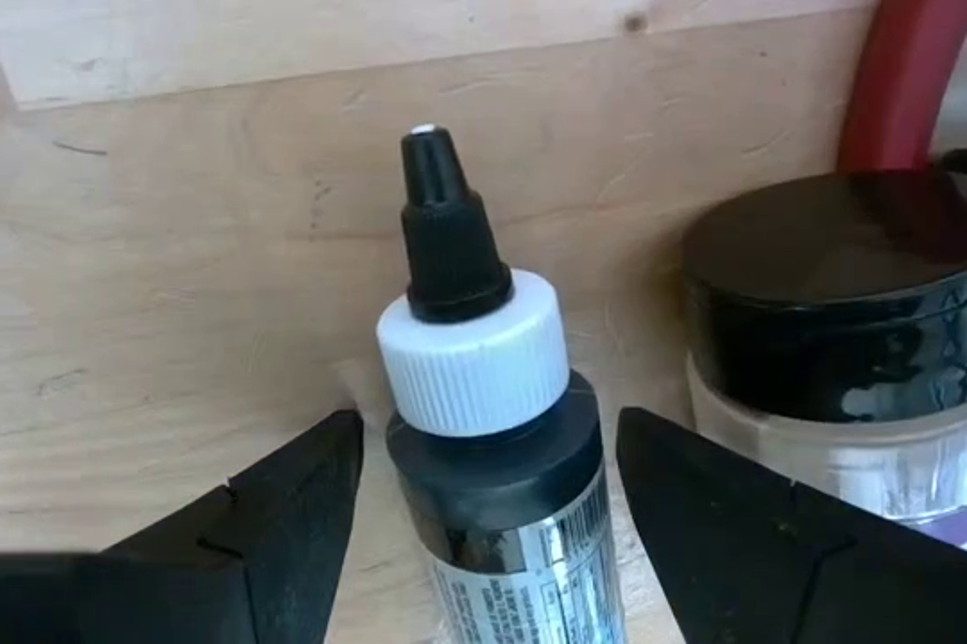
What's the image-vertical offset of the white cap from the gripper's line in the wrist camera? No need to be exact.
up 2 centimeters

